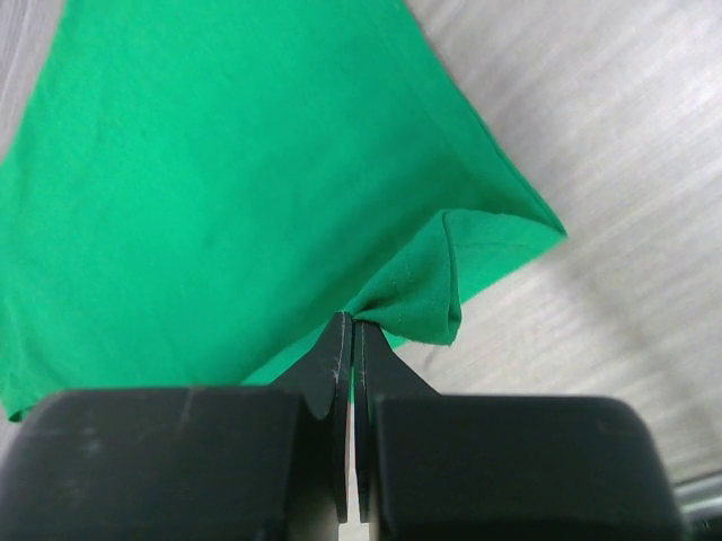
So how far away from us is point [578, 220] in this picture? Around 8.8 inches.
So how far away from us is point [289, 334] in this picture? Around 12.7 inches.
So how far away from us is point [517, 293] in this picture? Around 9.9 inches.
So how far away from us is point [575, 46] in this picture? Around 7.7 inches.
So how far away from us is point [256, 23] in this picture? Around 9.4 inches.
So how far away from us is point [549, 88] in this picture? Around 8.1 inches.
